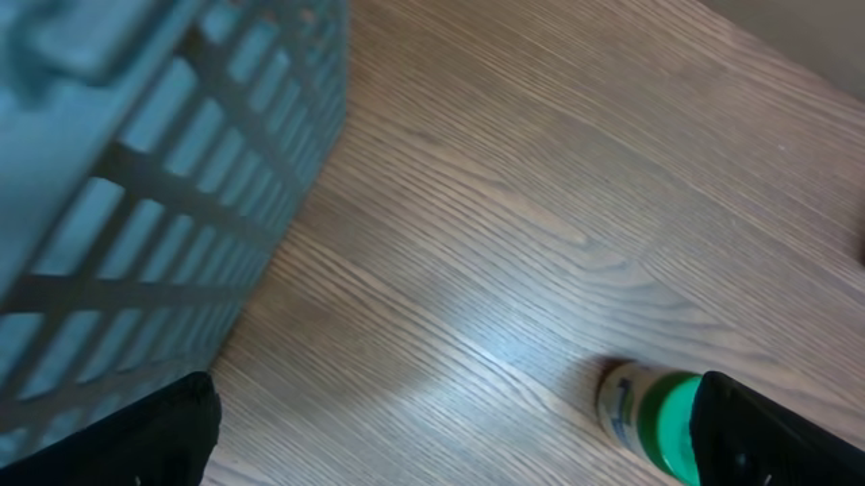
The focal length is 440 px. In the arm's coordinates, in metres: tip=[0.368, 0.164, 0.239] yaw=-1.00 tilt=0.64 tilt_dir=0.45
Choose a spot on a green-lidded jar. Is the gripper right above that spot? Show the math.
Green-lidded jar: pixel (646, 393)
Where the gripper would land: (402, 345)
Error right in the image ≈ 0.152 m
Error up in the image ≈ -0.025 m
Image right, in the arm's axes = (cos(yaw), sin(yaw)) = (cos(-1.00), sin(-1.00)) = (0.540, -0.841)
Image up, in the arm's axes = (-sin(yaw), cos(yaw)) = (0.841, 0.540)
Move = error right · image right + error up · image up = 0.152 · (0.540, -0.841) + (-0.025) · (0.841, 0.540) = (0.061, -0.141) m
Goal = tip + move = (0.368, 0.164) + (0.061, -0.141) = (0.429, 0.023) m
Length of the move = √(0.061² + (-0.141)²) = 0.154 m
Lined up (within 0.02 m)? 0.154 ≥ 0.02, so no
